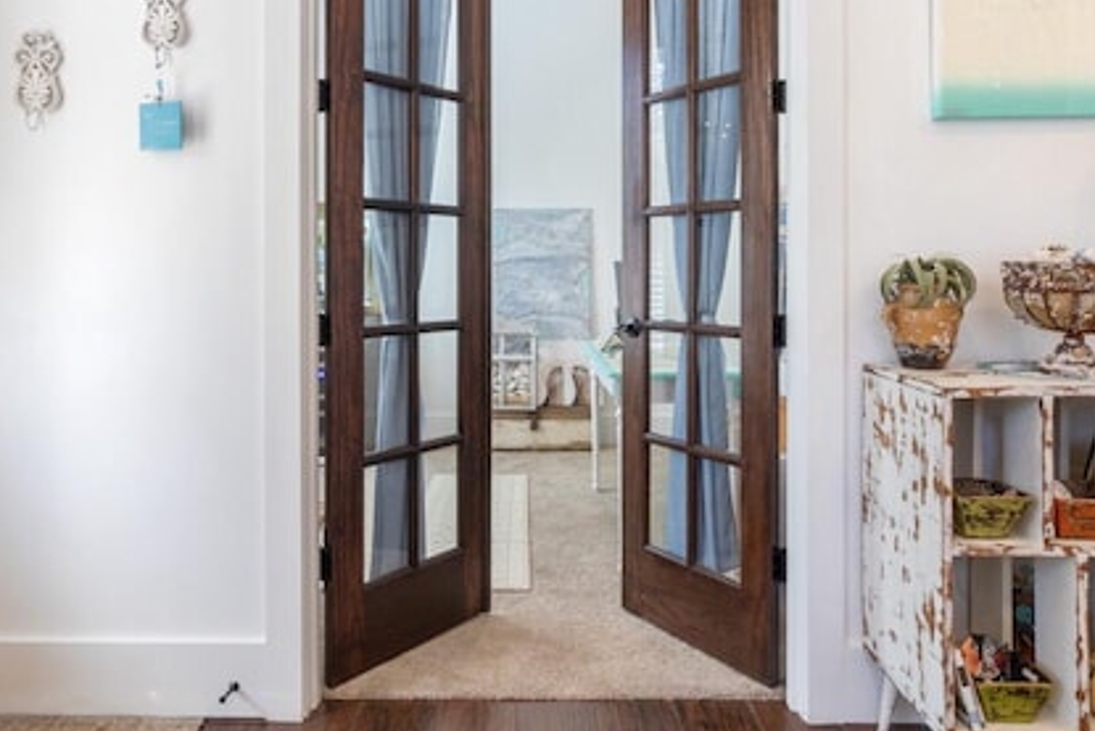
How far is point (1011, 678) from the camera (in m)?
1.647
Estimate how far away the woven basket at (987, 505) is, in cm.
164.7
